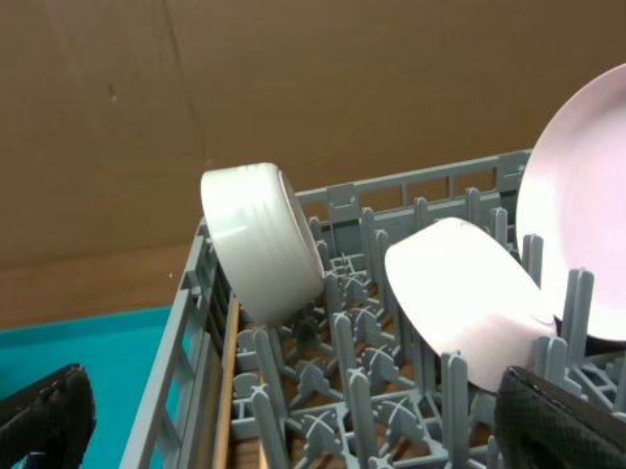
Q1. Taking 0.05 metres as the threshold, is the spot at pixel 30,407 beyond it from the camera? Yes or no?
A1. yes

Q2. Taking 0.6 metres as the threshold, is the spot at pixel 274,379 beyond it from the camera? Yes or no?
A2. no

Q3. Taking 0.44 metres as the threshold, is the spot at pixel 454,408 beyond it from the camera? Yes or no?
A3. no

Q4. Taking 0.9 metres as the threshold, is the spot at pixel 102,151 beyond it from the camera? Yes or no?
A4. no

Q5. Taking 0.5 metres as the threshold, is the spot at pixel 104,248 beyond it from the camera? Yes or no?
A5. yes

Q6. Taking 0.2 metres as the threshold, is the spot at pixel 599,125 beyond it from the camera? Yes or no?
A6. yes

